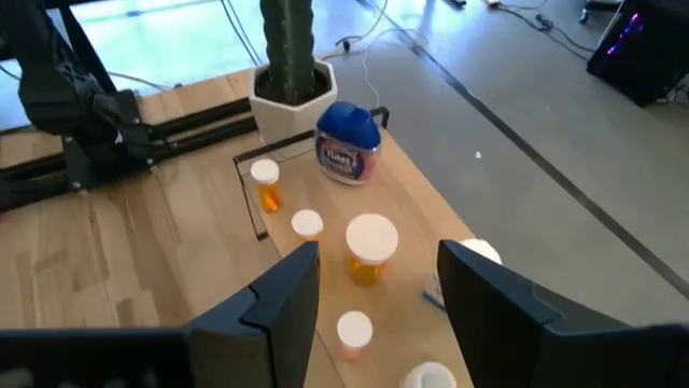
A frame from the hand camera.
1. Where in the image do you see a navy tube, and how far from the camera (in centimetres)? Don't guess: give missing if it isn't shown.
missing
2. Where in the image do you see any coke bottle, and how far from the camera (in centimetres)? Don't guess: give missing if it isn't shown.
missing
